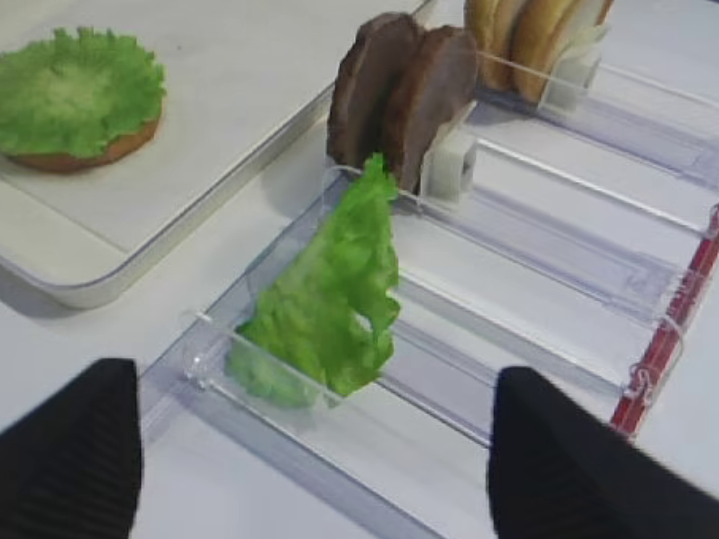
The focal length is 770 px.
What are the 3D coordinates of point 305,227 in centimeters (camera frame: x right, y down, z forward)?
(-2.9, -2.2, 41.1)

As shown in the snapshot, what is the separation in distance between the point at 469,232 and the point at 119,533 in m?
0.320

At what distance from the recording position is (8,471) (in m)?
0.082

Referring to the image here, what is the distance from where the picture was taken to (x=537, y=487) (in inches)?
4.04

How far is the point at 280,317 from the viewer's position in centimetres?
32.1

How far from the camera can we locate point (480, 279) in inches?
15.42

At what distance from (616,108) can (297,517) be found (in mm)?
320

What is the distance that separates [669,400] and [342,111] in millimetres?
195

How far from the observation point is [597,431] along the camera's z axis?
9.8 centimetres

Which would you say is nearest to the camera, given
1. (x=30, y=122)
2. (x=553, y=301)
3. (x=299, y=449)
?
(x=299, y=449)

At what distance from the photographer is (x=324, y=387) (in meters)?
0.285

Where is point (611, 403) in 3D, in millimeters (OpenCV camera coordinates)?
(110, 58, 348)

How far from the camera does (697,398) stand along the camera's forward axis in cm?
35.2

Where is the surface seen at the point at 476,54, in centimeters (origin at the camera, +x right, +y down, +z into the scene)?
(6.0, -10.9, 39.4)

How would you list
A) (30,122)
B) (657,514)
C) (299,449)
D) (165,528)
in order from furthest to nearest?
1. (30,122)
2. (299,449)
3. (165,528)
4. (657,514)

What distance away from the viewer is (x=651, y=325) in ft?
1.235

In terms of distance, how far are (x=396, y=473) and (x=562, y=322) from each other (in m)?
0.113

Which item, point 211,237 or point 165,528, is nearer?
point 165,528

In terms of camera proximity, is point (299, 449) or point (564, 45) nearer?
point (299, 449)

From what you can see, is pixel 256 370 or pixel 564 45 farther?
pixel 564 45

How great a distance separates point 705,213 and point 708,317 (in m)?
0.073

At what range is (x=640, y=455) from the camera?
3.67 inches
